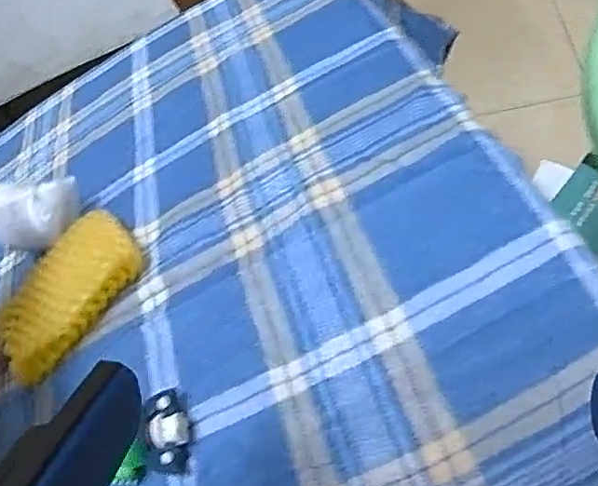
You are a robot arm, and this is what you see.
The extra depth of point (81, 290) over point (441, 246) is 0.046 m.
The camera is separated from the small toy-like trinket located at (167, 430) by 0.181 m.
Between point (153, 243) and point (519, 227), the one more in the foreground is point (519, 227).
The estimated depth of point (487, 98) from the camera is 0.963 m.
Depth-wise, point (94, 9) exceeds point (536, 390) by 1.257 m.
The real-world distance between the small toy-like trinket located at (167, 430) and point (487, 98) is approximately 0.927 m.
